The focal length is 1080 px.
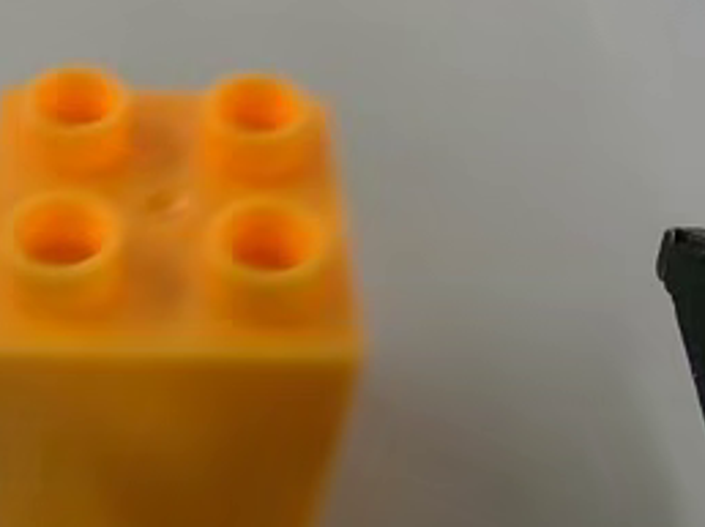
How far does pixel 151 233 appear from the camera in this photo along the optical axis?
92mm

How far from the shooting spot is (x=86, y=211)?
0.288ft

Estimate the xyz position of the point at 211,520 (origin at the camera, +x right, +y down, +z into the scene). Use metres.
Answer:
(-0.013, 0.024, 0.101)

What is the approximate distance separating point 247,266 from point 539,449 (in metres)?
0.039

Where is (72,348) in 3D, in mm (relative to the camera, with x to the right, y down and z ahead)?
(-22, 7, 83)

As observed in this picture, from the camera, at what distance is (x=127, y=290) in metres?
0.087

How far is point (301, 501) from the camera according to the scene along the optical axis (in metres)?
0.099

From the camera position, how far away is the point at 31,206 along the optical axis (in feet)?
0.287

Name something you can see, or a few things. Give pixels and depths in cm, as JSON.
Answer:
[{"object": "orange cube", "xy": [159, 326], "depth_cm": 8.5}]

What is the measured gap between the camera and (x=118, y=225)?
0.088 metres

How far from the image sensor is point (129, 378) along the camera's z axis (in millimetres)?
85

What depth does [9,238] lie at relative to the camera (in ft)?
0.280
